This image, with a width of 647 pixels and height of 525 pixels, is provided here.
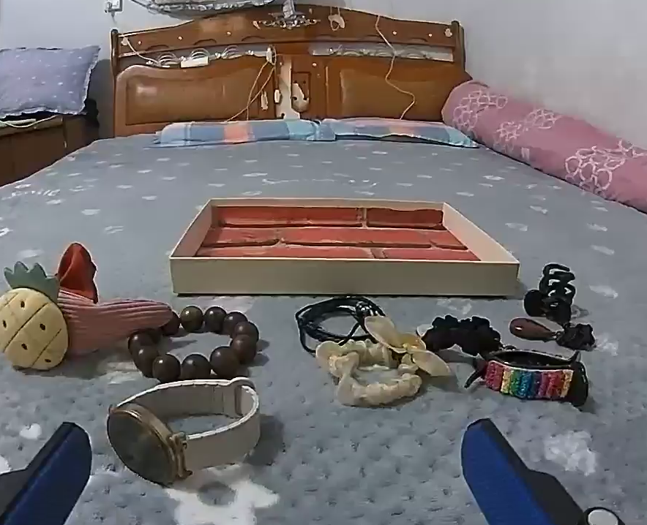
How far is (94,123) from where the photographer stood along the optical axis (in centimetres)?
196.6

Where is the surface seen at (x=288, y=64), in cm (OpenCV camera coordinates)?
(-14.7, -95.5, 203.1)

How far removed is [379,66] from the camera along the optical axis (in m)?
2.09

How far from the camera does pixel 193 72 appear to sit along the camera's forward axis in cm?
196.8

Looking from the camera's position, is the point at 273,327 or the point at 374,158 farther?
the point at 374,158

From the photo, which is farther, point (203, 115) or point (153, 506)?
point (203, 115)

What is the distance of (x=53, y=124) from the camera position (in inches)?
65.40

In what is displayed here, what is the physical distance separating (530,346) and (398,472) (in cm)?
19.1

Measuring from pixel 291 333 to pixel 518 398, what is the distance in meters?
0.17

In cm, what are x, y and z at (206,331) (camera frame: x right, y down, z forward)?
(-9.1, 5.4, 34.3)

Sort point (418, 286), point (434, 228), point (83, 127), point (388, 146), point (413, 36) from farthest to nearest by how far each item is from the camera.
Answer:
1. point (413, 36)
2. point (83, 127)
3. point (388, 146)
4. point (434, 228)
5. point (418, 286)

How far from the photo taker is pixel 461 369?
0.30 meters

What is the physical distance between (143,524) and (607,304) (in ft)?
1.49

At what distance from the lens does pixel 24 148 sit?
1672 mm

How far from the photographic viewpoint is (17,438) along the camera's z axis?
0.19m

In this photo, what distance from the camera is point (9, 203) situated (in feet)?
2.52

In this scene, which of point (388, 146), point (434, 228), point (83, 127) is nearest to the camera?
point (434, 228)

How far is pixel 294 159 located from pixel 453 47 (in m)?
1.50

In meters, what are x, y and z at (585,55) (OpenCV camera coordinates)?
(0.936, -0.738, 1.281)

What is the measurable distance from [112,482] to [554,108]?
71.35 inches

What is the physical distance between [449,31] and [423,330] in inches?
90.79

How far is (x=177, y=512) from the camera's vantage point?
172mm

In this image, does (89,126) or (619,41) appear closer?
(619,41)
